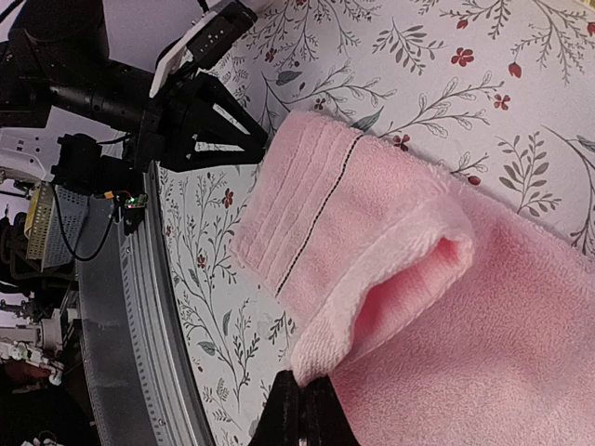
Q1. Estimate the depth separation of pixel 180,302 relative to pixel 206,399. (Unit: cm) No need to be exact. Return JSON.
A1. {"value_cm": 5}

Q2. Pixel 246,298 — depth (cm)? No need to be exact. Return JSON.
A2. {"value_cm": 28}

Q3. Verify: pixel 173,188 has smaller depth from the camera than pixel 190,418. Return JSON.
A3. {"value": false}

